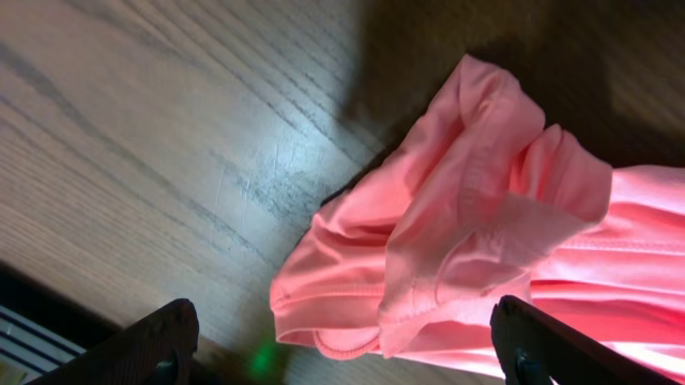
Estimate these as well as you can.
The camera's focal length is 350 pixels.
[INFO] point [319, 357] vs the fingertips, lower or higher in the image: lower
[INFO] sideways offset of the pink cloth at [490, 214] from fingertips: right 0.053 meters
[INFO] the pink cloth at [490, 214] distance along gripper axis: 0.039 meters
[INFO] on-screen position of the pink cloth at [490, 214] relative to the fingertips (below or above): above
